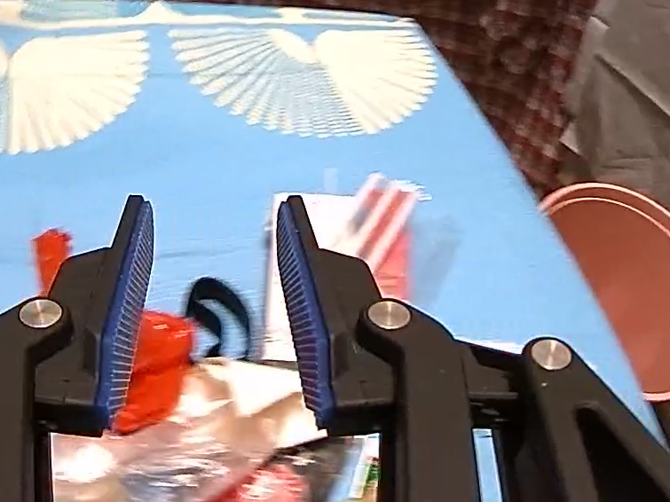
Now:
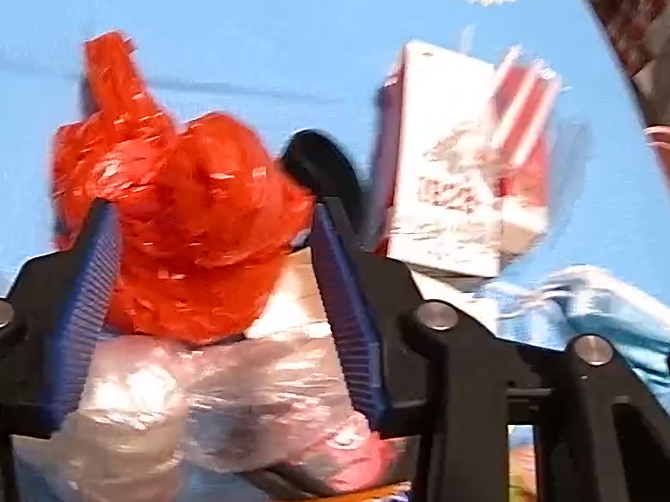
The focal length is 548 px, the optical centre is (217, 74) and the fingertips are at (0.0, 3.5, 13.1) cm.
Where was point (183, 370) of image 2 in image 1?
[118, 447]
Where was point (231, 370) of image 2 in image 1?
[153, 445]
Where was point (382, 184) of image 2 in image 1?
[264, 308]
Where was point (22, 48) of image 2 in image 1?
out of view
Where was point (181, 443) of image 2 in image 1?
[125, 496]
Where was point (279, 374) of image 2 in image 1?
[189, 446]
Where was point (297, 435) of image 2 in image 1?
[209, 487]
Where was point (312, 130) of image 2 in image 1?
[209, 277]
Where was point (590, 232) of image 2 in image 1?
[463, 307]
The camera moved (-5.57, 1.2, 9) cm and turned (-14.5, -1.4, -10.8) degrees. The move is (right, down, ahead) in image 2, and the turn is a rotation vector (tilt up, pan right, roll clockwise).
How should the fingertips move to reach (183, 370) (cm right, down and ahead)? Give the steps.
Same point in image 1: (118, 447)
Lens distortion: too large to triangulate
Depth by eye ≈ 14.7 cm
Right of the camera ≈ -1.0 cm
Down from the camera ≈ 8.9 cm
From the fingertips = (right, down, depth) − fingertips = (-1.0, 8.9, 14.7) − (0.0, 3.5, 13.1) = (-1.0, 5.4, 1.6) cm
If I closed now, would that point be between the fingertips? no
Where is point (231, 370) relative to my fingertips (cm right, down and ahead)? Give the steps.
Same point in image 1: (153, 445)
Lens distortion: too large to triangulate
Depth by eye ≈ 15.1 cm
Right of the camera ≈ 0.4 cm
Down from the camera ≈ 9.1 cm
From the fingertips = (right, down, depth) − fingertips = (0.4, 9.1, 15.1) − (0.0, 3.5, 13.1) = (0.4, 5.6, 2.0) cm
If I closed now, would that point be between the fingertips? no
